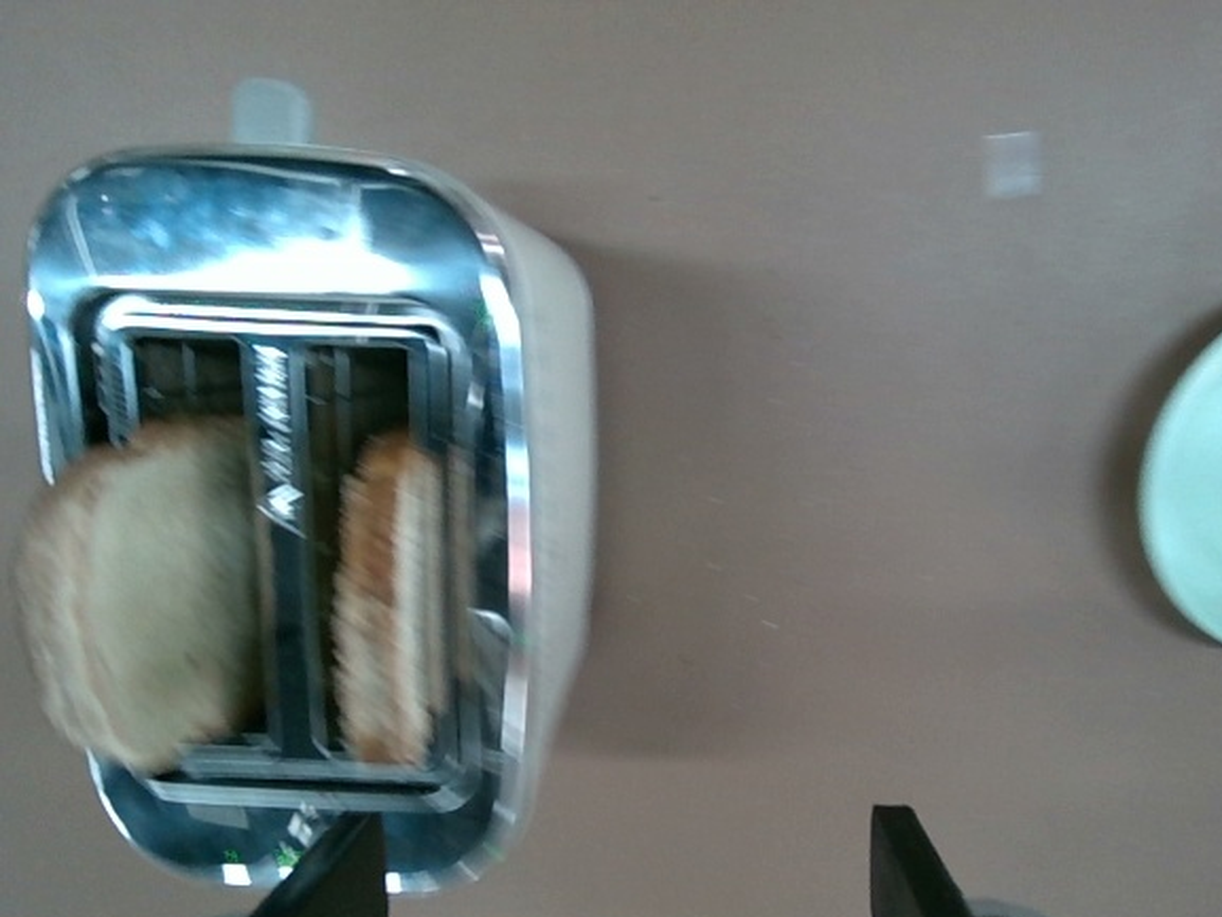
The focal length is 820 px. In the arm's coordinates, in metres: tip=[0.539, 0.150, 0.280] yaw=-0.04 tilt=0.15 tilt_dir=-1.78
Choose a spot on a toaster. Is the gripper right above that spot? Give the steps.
Toaster: at (335, 297)
Spot straight below the gripper: (678, 510)
Gap right in the image: about -0.092 m
Gap up in the image: about 0.107 m
Image right, in the arm's axes = (cos(yaw), sin(yaw)) = (cos(-0.04), sin(-0.04)) = (0.999, -0.040)
Image up, in the arm's axes = (-sin(yaw), cos(yaw)) = (0.040, 0.999)
Move = gap right * image right + gap up * image up = -0.092 * (0.999, -0.040) + 0.107 * (0.040, 0.999) = (-0.088, 0.111) m
New position = tip + move = (0.539, 0.150) + (-0.088, 0.111) = (0.451, 0.261) m
Distance to move = sqrt((-0.088)^2 + 0.111^2) = 0.142 m
Lined up (within 0.02 m)? 0.142 >= 0.02, so no
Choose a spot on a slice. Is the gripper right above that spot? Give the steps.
Slice: at (138, 594)
Spot straight below the gripper: (678, 510)
Gap right in the image: about -0.148 m
Gap up in the image: about 0.026 m, ignoring height (the point only appears below the landing spot because of the viewpoint)
Image right, in the arm's axes = (cos(yaw), sin(yaw)) = (cos(-0.04), sin(-0.04)) = (0.999, -0.040)
Image up, in the arm's axes = (-sin(yaw), cos(yaw)) = (0.040, 0.999)
Move = gap right * image right + gap up * image up = -0.148 * (0.999, -0.040) + 0.026 * (0.040, 0.999) = (-0.147, 0.032) m
New position = tip + move = (0.539, 0.150) + (-0.147, 0.032) = (0.392, 0.182) m
Distance to move = sqrt((-0.147)^2 + 0.032^2) = 0.150 m
Lined up (within 0.02 m)? 0.150 >= 0.02, so no
